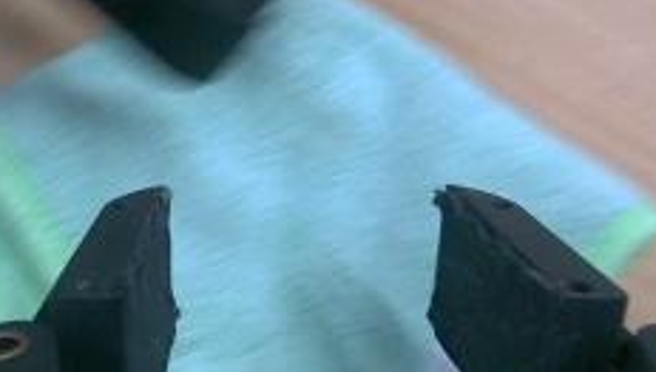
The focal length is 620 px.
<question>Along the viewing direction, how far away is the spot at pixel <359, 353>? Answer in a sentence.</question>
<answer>The camera is separated from the spot at pixel <359, 353> by 11.4 cm.</answer>
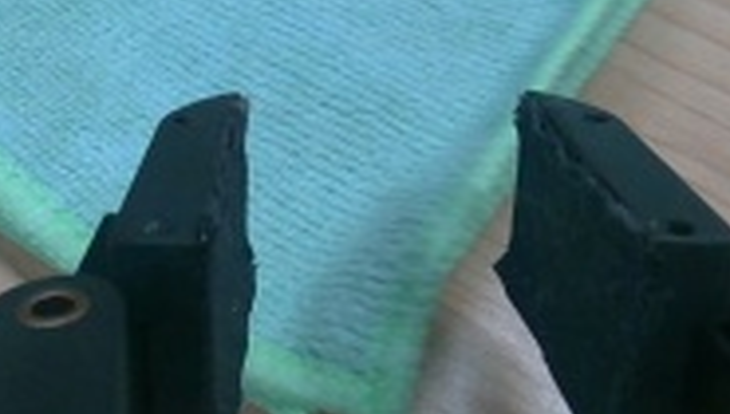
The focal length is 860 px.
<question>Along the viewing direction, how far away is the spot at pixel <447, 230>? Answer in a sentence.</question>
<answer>The camera is separated from the spot at pixel <447, 230> by 13.6 cm.</answer>
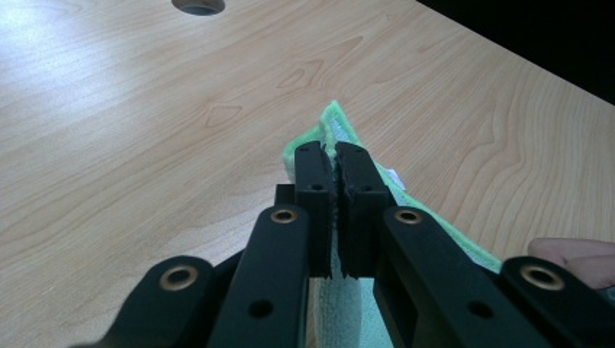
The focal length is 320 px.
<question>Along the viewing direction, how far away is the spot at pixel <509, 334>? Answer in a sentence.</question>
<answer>The camera is separated from the spot at pixel <509, 334> by 4.6 cm.</answer>
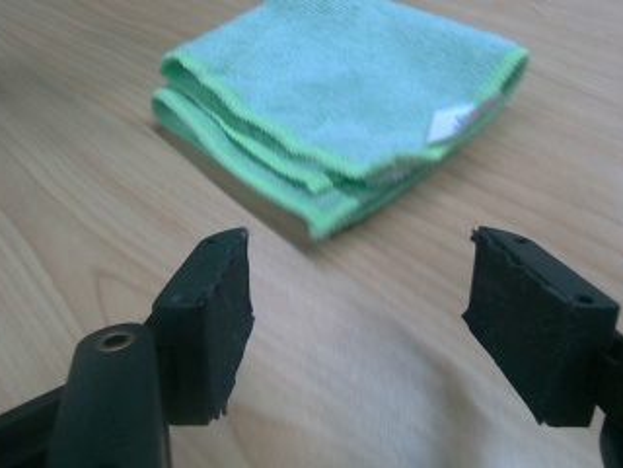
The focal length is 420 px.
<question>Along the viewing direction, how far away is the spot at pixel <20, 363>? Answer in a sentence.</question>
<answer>The camera is separated from the spot at pixel <20, 363> by 13.1 cm.</answer>
